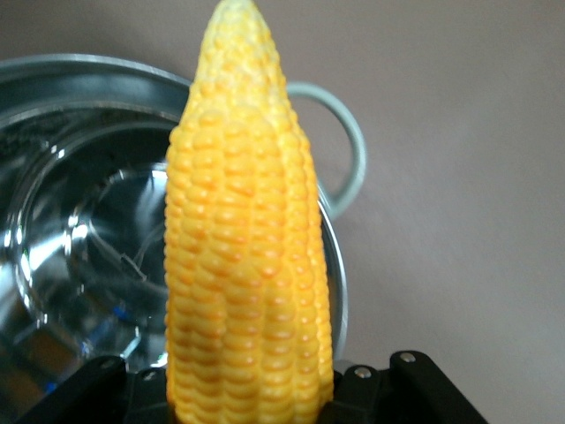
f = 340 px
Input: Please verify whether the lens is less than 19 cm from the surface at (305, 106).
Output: no
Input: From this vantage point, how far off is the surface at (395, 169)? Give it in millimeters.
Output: 291
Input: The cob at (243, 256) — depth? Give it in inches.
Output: 3.2
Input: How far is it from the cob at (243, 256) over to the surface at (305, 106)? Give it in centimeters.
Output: 21.8
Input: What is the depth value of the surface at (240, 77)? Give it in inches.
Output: 3.4
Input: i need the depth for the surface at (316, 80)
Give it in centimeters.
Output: 27.3
